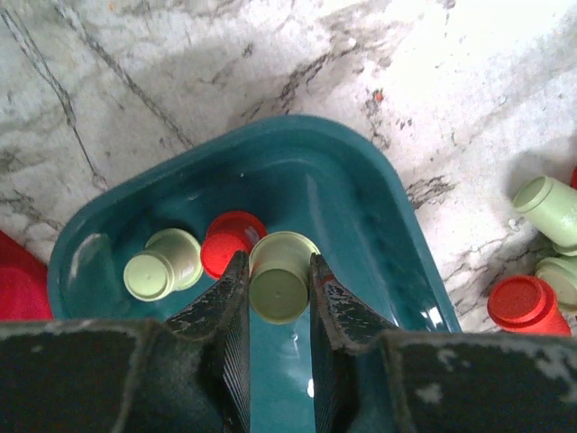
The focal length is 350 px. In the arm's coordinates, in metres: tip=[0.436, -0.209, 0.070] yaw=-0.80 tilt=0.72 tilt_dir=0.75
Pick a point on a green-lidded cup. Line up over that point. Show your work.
Green-lidded cup: at (279, 261)
Spot straight below the gripper: (273, 260)
Gap right in the image ~ 0.003 m
Gap up in the image ~ 0.007 m
Image right, in the arm's axes = (cos(yaw), sin(yaw)) = (cos(-0.80), sin(-0.80)) = (0.697, -0.717)
Image up, in the arm's axes = (-sin(yaw), cos(yaw)) = (0.717, 0.697)
Move = gap right * image right + gap up * image up = 0.003 * (0.697, -0.717) + 0.007 * (0.717, 0.697) = (0.007, 0.003) m
Goal = tip + move = (0.436, -0.209) + (0.007, 0.003) = (0.443, -0.206) m
Distance to move = sqrt(0.007**2 + 0.003**2) = 0.008 m
Already lined up (within 0.02 m)? 0.008 < 0.02, so yes
